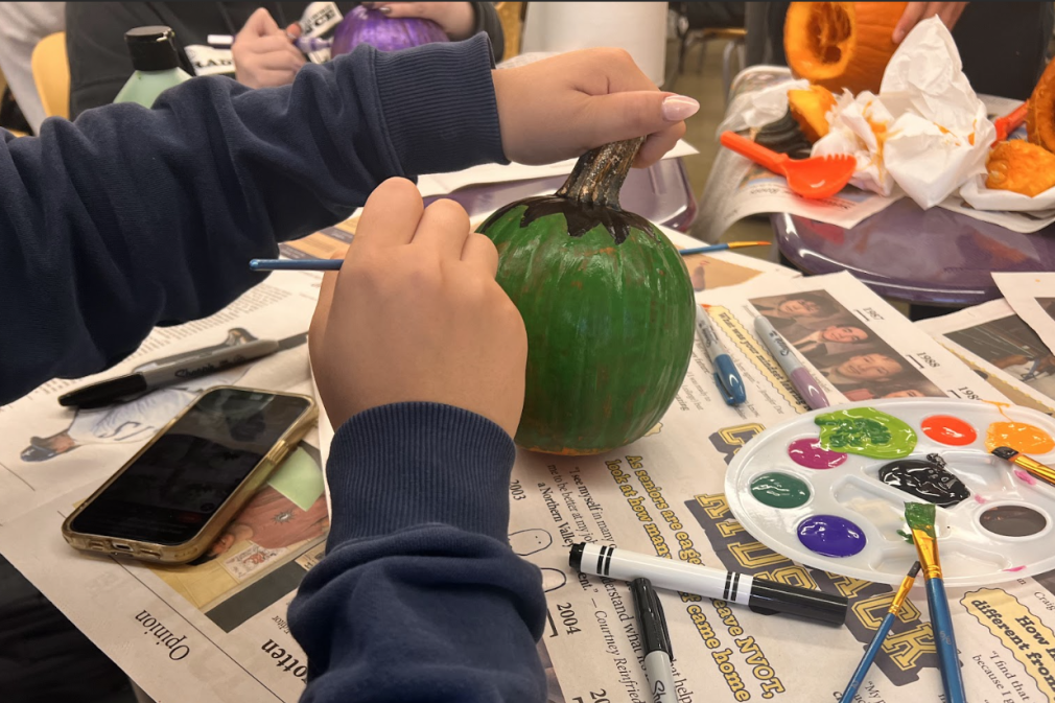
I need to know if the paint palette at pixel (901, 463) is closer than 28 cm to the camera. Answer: no
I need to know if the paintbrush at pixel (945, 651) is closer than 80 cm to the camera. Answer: yes
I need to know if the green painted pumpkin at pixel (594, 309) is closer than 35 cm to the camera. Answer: no
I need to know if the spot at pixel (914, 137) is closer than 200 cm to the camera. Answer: yes
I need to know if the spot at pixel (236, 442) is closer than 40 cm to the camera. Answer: no
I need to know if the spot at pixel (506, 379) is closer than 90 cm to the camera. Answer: yes
